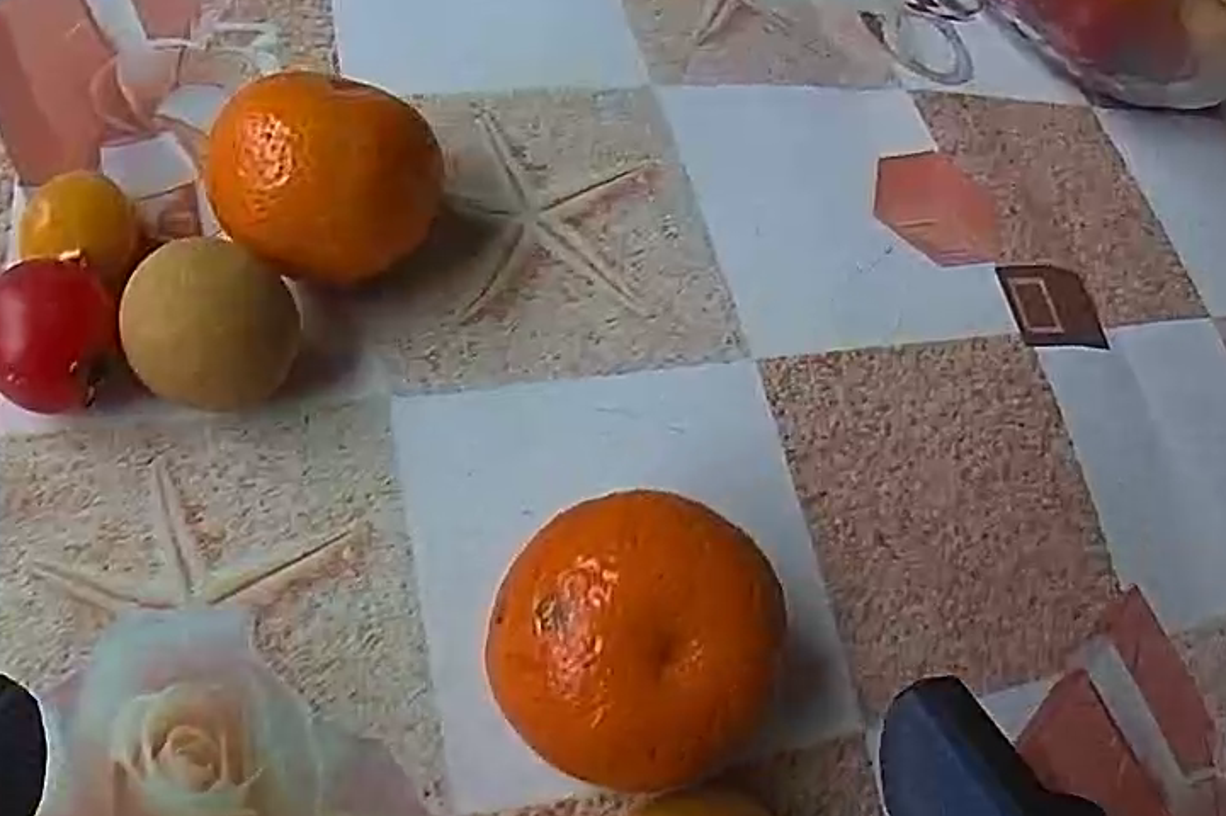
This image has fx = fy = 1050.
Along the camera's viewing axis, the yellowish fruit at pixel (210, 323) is 5.8 inches out.
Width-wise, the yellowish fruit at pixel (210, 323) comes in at 1.1 inches.
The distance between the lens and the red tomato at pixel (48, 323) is 5.7 inches.
